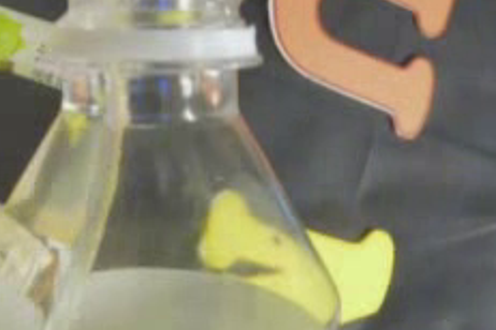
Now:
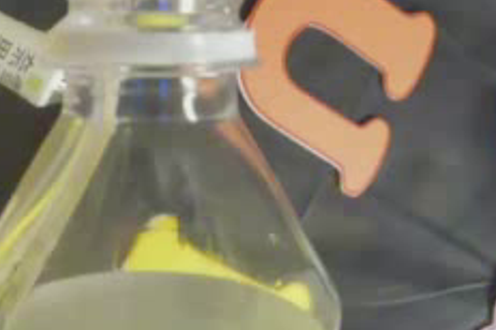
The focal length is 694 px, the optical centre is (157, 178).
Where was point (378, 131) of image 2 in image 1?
[422, 70]
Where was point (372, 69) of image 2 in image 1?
[403, 11]
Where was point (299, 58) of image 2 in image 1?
[331, 11]
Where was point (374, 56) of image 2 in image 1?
out of view
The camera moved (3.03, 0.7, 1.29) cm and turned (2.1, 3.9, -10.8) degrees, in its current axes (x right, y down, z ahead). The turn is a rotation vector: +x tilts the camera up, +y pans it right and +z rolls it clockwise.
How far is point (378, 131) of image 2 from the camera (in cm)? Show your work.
Match in image 1: (422, 70)
Lens distortion: too large to triangulate
Depth by eye ≈ 95.5 cm
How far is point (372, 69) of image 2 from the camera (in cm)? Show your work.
Match in image 1: (403, 11)
Lens distortion: too large to triangulate
Depth by eye ≈ 95.1 cm
